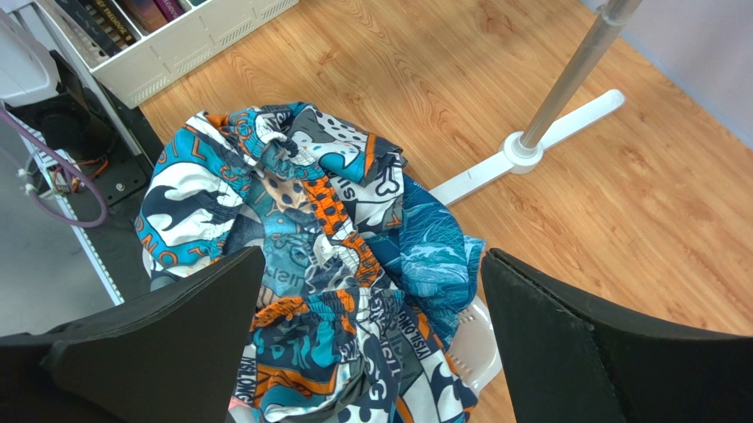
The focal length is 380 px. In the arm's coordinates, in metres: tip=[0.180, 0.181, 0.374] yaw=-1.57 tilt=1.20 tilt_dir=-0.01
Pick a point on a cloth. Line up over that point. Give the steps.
Cloth: at (330, 345)
Where the gripper would land: (367, 295)
Error right in the picture ≈ -0.030 m
Error up in the picture ≈ -0.040 m
Picture right, in the arm's axes = (cos(yaw), sin(yaw)) = (cos(-1.57), sin(-1.57)) = (0.001, -1.000)
Picture up, in the arm's axes = (-sin(yaw), cos(yaw)) = (1.000, 0.001)
Move = error right × picture right + error up × picture up = -0.030 × (0.001, -1.000) + (-0.040) × (1.000, 0.001) = (-0.040, 0.030) m
New position = tip + move = (0.180, 0.181) + (-0.040, 0.030) = (0.140, 0.211) m
Length of the move = √((-0.040)² + 0.030²) = 0.050 m
Lined up to begin with (within 0.02 m)? 0.050 ≥ 0.02, so no
